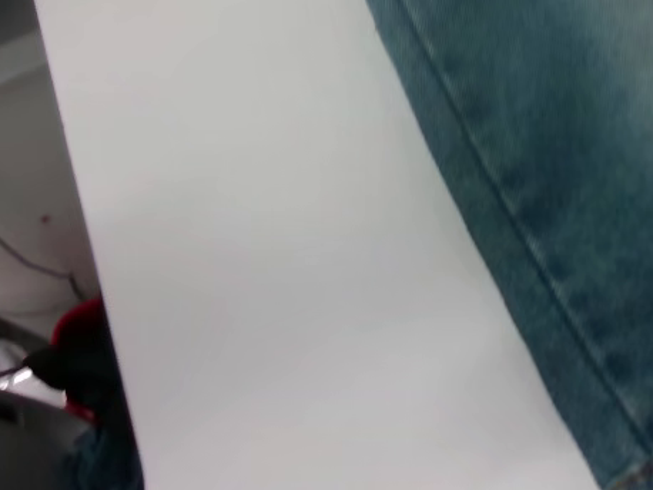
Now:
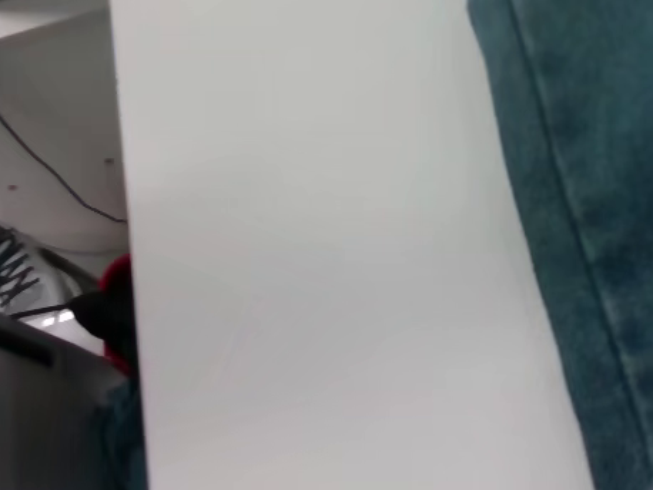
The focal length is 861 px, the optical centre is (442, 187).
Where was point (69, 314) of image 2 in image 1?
[25, 373]
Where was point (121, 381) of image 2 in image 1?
[86, 428]
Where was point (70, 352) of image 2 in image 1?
[32, 407]
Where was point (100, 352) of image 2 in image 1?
[62, 404]
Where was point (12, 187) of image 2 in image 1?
out of view
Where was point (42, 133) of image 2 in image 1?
out of view
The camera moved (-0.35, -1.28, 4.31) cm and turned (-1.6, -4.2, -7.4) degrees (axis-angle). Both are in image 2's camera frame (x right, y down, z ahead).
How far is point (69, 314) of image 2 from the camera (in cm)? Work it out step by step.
Same point in image 1: (25, 373)
Lens distortion: small
Without the rotation = (25, 373) rotated by (1.6, 4.2, 7.4) degrees = (84, 293)
Shift in y = 293 - 314 = -21 px
Pixels from centre = 293 - 187 = 106 px
Depth = (focal length * move down - pixels from centre * move ahead) / shift = (861 * (-1.28) - 106 * 4.31) / (-21) = (-1102.08 - 456.86) / (-21) = -1558.94 / (-21) = 74.2 cm
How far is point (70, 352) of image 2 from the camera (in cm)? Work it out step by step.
Same point in image 1: (32, 407)
Lens distortion: small
Without the rotation = (32, 407) rotated by (1.6, 4.2, 7.4) degrees = (87, 327)
Shift in y = 327 - 352 = -25 px
Pixels from centre = 327 - 187 = 140 px
Depth = (focal length * move down - pixels from centre * move ahead) / shift = (861 * (-1.28) - 140 * 4.31) / (-25) = (-1102.08 - 603.4) / (-25) = -1705.48 / (-25) = 68.2 cm
